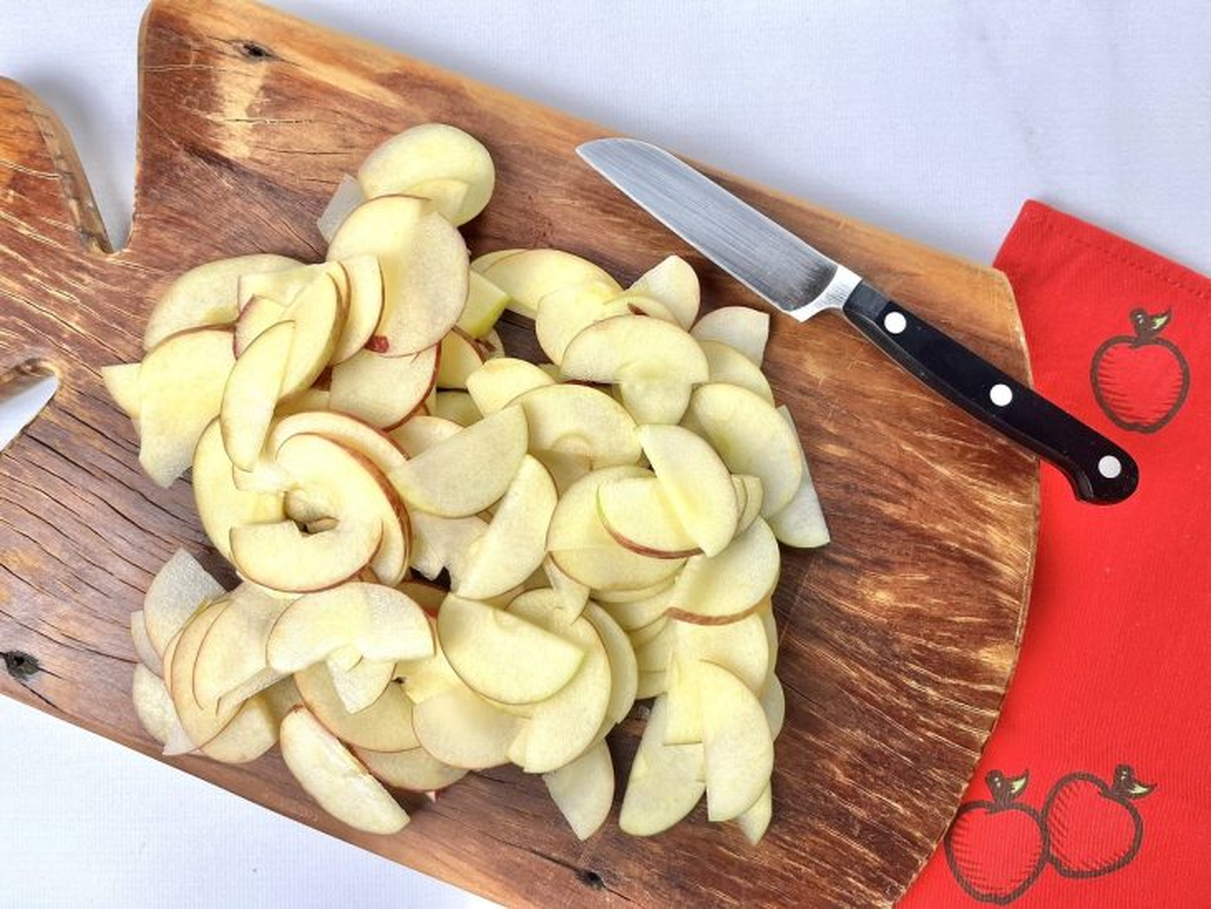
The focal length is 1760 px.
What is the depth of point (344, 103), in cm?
62.2
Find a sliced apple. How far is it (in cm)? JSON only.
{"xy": [206, 296], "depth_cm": 60.1}
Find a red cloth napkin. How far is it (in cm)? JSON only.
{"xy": [1102, 606], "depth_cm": 62.9}
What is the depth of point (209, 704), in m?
0.59
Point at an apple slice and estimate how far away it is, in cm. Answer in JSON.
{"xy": [349, 627], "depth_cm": 57.1}
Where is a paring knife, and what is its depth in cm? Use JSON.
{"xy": [861, 309], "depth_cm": 60.1}
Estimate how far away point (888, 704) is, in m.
0.61
